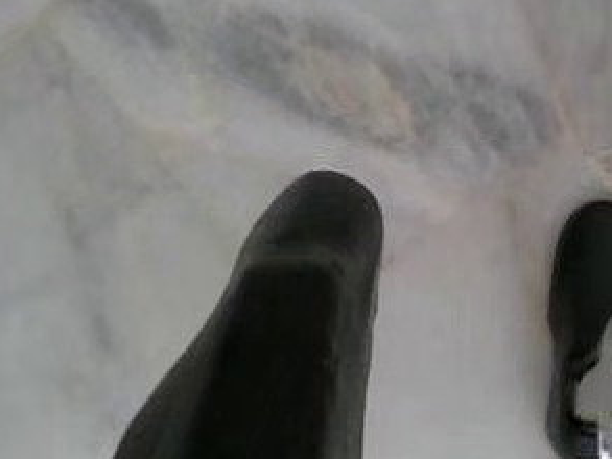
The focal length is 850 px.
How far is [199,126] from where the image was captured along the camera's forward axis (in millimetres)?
676

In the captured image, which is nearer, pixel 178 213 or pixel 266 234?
pixel 266 234

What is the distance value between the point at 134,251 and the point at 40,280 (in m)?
0.078

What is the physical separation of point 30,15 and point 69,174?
12.8 centimetres

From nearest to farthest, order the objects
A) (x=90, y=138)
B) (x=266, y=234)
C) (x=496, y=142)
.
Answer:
(x=266, y=234), (x=496, y=142), (x=90, y=138)

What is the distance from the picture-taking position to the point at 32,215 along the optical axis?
27.88 inches

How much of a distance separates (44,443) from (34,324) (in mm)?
93

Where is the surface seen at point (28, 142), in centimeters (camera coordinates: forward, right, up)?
(70.6, -21.3, 6.9)

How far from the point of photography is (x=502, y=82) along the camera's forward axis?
0.626 m

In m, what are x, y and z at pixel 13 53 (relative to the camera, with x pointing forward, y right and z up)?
(0.705, -0.225, 0.139)

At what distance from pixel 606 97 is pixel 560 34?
0.059m

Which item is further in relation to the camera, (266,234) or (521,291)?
(521,291)

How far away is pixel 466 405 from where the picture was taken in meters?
0.644

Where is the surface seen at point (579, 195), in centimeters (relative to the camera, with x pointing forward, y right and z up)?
(61.9, 20.4, 2.5)

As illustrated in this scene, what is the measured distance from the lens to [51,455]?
717 mm

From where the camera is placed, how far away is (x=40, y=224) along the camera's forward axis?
2.319 feet

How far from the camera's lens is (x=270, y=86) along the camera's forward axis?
662 mm

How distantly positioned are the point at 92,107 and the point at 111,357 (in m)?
0.195

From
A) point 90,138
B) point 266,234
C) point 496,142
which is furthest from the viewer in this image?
point 90,138

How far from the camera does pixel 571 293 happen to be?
596mm

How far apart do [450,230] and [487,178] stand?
49mm

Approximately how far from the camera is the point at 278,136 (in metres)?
0.663

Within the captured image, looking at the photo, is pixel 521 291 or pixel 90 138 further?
pixel 90 138
